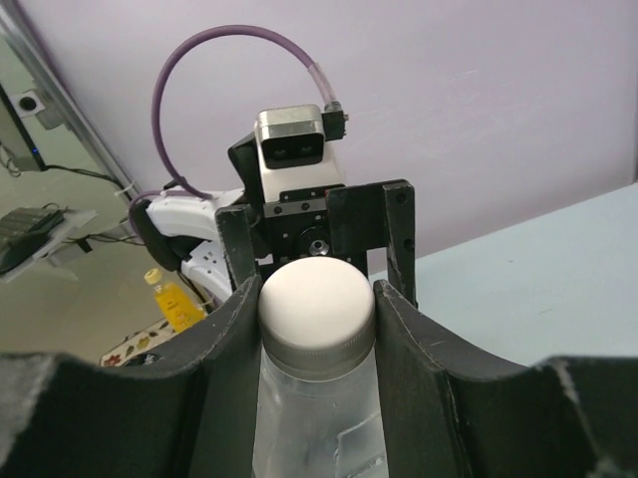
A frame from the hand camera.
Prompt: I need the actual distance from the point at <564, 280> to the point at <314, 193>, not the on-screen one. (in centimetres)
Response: 58.1

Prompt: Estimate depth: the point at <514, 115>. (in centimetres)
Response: 76.8

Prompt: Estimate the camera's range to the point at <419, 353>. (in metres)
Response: 0.080

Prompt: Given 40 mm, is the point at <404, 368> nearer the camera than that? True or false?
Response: false

